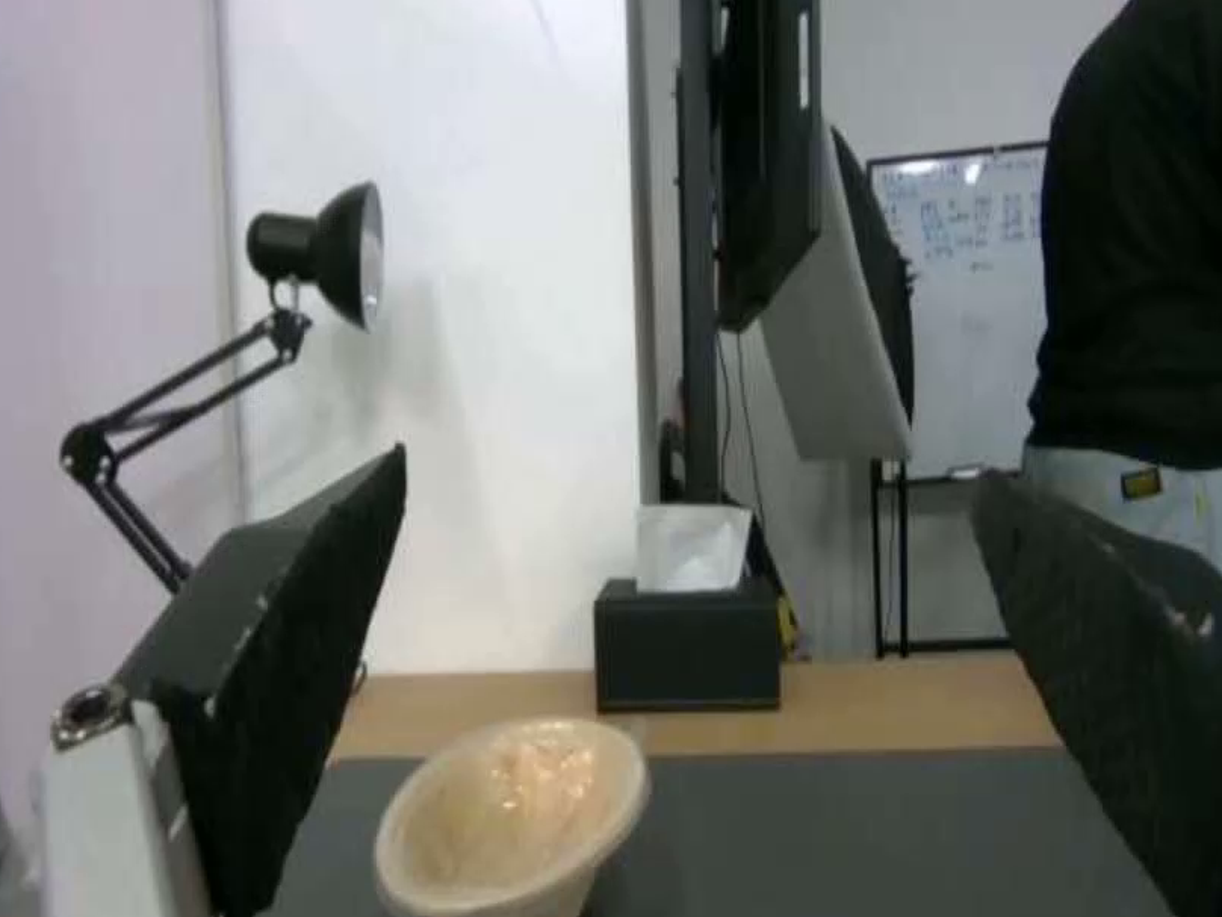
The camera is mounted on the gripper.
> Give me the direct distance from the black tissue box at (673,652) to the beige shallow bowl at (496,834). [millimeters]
around 324 millimeters
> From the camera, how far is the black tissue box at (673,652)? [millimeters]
around 789 millimeters
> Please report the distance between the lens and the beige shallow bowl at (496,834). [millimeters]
around 500 millimeters
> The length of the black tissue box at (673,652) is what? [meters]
around 0.196 meters
